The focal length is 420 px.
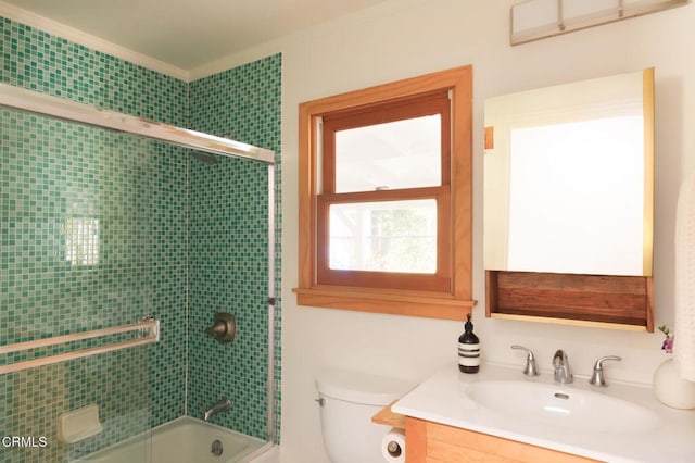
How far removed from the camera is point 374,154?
77.5 inches

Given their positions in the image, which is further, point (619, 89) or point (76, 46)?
point (76, 46)

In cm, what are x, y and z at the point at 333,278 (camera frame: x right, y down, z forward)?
(-7, 23, 205)

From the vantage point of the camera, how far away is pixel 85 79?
7.04 feet

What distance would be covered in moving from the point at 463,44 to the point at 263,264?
138 centimetres

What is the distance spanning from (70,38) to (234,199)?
1.10 m

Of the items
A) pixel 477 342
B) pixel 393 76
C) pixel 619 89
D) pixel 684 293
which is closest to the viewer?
pixel 684 293

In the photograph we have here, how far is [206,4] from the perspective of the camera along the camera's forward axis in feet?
6.16

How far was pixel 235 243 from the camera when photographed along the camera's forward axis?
7.33 ft

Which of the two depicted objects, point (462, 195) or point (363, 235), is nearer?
point (462, 195)

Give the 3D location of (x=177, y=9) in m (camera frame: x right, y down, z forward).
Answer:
(-0.77, -1.00, 1.91)

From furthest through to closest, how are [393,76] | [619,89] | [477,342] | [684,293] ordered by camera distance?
[393,76] → [477,342] → [619,89] → [684,293]

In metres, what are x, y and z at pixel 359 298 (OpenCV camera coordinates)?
(0.06, 0.30, 1.89)

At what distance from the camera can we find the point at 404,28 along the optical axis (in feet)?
6.02

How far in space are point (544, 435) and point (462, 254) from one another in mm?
748

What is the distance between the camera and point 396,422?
129 centimetres

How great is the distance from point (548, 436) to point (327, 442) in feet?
3.29

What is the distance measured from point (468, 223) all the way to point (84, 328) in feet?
4.89

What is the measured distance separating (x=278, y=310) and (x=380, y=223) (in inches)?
28.5

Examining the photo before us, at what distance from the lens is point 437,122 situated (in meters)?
1.81

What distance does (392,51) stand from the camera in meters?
1.86

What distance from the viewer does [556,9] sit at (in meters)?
1.48
